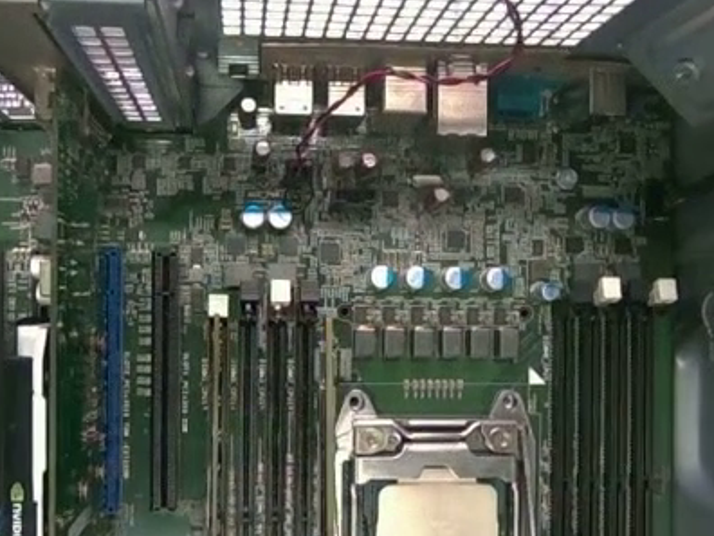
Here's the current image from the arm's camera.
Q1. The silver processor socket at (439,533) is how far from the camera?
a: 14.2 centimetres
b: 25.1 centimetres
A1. b

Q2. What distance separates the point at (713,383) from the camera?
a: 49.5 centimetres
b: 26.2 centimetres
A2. b

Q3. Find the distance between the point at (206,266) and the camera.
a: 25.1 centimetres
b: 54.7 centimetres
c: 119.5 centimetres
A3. a

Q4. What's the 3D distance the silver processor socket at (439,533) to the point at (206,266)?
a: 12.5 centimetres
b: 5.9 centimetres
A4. a

